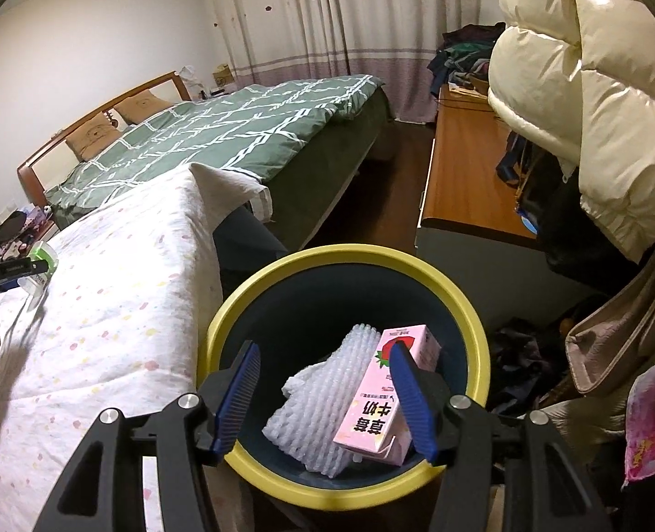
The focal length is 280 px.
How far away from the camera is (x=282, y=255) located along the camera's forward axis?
496mm

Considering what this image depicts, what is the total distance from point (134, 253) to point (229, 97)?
2092 millimetres

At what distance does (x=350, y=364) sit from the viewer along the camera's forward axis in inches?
10.47

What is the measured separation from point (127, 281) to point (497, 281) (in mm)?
629

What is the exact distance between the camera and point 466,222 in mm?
480

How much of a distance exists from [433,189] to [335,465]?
0.555 metres

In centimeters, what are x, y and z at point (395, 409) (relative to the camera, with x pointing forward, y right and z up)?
(19.1, 5.3, -11.0)

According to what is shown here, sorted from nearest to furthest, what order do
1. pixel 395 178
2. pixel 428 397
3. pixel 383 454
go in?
pixel 428 397
pixel 383 454
pixel 395 178

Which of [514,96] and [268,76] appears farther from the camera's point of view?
[268,76]

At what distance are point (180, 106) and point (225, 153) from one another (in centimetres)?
191.1

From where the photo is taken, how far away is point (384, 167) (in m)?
1.938

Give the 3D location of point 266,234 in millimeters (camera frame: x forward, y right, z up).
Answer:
(466, -102, 54)

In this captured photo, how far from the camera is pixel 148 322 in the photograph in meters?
0.185

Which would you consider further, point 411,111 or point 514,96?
point 411,111

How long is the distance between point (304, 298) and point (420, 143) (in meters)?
2.322

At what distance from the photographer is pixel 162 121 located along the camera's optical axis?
1.851m

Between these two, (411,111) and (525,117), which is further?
(411,111)

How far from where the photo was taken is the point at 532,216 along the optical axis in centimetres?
44.1

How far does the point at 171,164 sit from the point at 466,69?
1.849 m

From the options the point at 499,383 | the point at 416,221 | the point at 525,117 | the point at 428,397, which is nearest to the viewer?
the point at 428,397

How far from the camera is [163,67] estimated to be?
2056 millimetres

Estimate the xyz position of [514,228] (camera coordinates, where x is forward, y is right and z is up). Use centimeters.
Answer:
(45.1, 36.0, 7.6)

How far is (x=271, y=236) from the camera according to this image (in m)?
0.475
